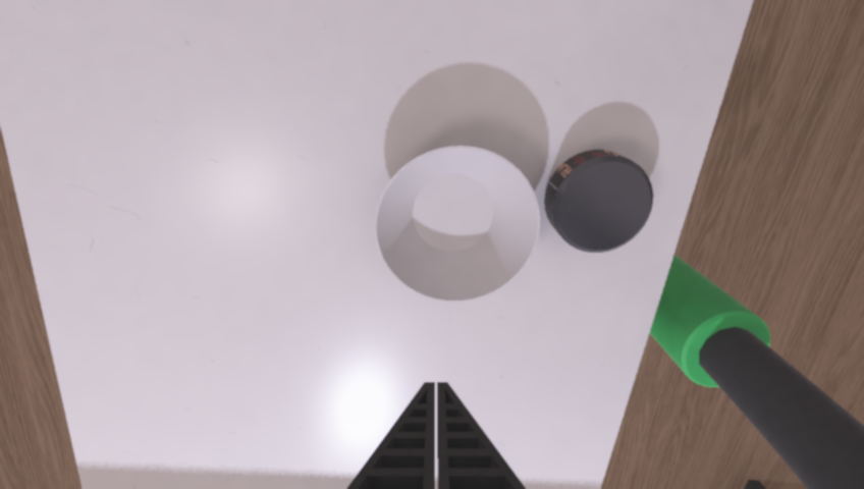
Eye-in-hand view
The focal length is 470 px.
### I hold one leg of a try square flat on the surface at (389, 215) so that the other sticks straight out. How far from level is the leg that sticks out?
~35°

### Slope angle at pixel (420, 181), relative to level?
~51°

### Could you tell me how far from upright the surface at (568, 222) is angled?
~90°

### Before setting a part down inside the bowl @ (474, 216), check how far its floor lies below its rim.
~4.1 centimeters

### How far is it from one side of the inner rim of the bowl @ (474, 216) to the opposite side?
~13.0 centimeters

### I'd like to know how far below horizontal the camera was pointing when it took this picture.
~68°

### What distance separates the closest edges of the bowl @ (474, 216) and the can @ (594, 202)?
~2.0 centimeters

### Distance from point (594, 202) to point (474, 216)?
~10.2 centimeters

